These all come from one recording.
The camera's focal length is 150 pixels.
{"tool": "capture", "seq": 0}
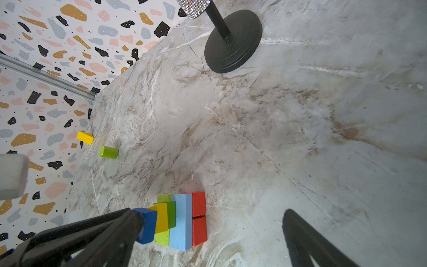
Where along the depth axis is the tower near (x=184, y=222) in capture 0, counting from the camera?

It's about 7.4 inches away.

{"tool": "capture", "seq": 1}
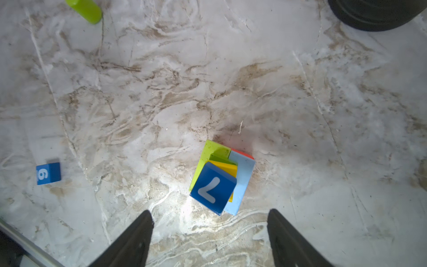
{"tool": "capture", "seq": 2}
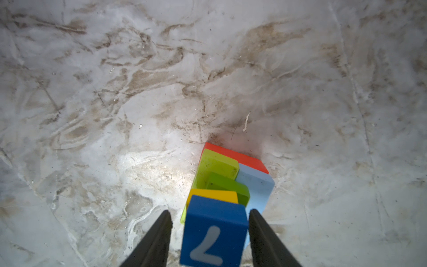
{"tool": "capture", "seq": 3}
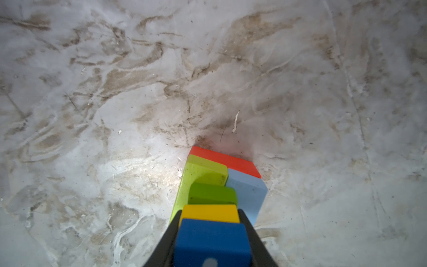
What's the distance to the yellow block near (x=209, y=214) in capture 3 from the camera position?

Roughly 3.1 inches from the viewpoint.

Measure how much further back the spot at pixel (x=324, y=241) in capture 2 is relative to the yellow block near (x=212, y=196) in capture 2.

Estimated 3.0 inches.

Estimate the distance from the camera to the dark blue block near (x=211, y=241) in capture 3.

Roughly 2.4 inches from the viewpoint.

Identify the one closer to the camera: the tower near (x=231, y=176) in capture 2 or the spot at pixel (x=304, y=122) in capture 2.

The tower near (x=231, y=176) in capture 2 is nearer.

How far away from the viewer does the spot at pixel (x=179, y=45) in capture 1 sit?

9.1 inches from the camera.

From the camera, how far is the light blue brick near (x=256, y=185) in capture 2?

Depth: 4.4 inches.

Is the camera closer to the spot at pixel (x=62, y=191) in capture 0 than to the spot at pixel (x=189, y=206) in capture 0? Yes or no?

no

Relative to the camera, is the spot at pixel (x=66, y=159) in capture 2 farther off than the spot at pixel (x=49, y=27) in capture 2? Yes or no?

yes

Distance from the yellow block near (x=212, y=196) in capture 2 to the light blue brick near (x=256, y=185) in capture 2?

I'd say 1.6 inches.

